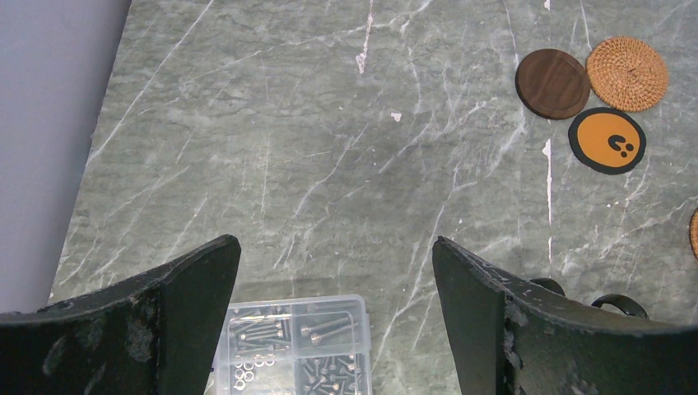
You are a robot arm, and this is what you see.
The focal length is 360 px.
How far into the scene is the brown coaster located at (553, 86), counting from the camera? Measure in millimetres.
~416 millimetres
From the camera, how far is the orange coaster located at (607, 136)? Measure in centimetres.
~41.0 centimetres
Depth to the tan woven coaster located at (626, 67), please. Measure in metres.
~0.428 metres
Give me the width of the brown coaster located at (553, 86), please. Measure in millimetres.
~91 millimetres
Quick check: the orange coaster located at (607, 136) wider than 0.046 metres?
Yes
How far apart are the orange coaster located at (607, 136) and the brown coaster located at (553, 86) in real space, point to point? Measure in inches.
~3.3 inches
